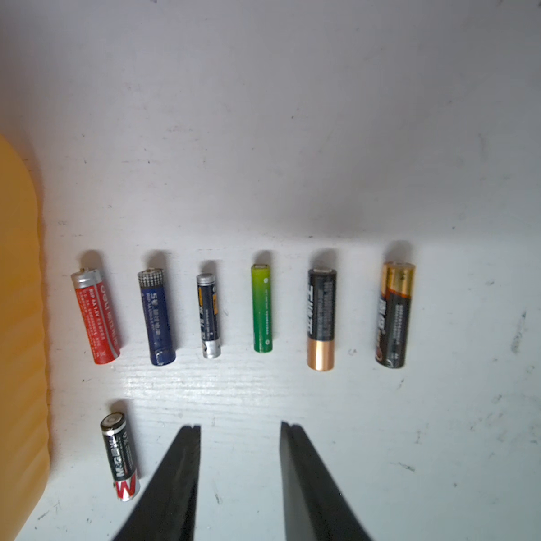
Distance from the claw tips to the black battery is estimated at 115 mm.
